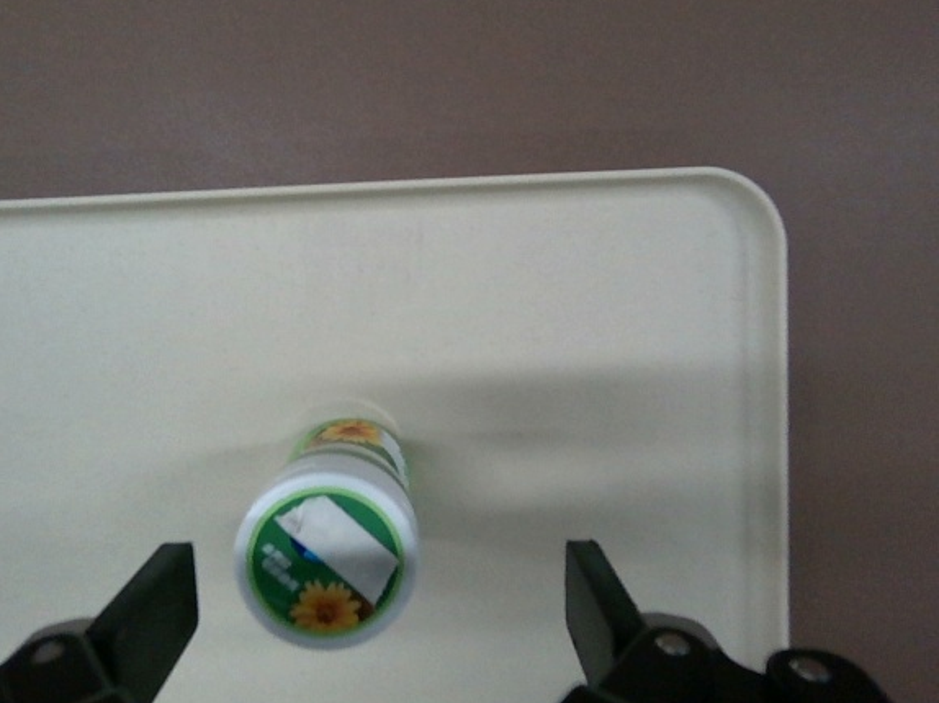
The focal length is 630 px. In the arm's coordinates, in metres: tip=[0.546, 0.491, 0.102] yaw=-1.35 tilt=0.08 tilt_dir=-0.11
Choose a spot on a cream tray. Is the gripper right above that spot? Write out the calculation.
Cream tray: at (107, 313)
Where the gripper would land: (387, 507)
Gap right in the picture: about -0.117 m
Gap up in the picture: about 0.057 m
Picture right, in the arm's axes = (cos(yaw), sin(yaw)) = (cos(-1.35), sin(-1.35)) = (0.219, -0.976)
Picture up, in the arm's axes = (-sin(yaw), cos(yaw)) = (0.976, 0.219)
Move = gap right * picture right + gap up * picture up = -0.117 * (0.219, -0.976) + 0.057 * (0.976, 0.219) = (0.030, 0.127) m
Goal = tip + move = (0.546, 0.491) + (0.030, 0.127) = (0.576, 0.618) m
Distance to move = sqrt(0.030^2 + 0.127^2) = 0.130 m
Lined up (within 0.02 m)? 0.130 >= 0.02, so no
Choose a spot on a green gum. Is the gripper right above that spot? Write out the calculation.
Green gum: at (327, 566)
Where the gripper would land: (387, 507)
Gap right in the picture: about -0.017 m
Gap up in the picture: about -0.016 m
Picture right, in the arm's axes = (cos(yaw), sin(yaw)) = (cos(-1.35), sin(-1.35)) = (0.219, -0.976)
Picture up, in the arm's axes = (-sin(yaw), cos(yaw)) = (0.976, 0.219)
Move = gap right * picture right + gap up * picture up = -0.017 * (0.219, -0.976) + (-0.016) * (0.976, 0.219) = (-0.019, 0.013) m
Goal = tip + move = (0.546, 0.491) + (-0.019, 0.013) = (0.527, 0.504) m
Distance to move = sqrt((-0.019)^2 + 0.013^2) = 0.023 m
Lined up (within 0.02 m)? 0.023 >= 0.02, so no
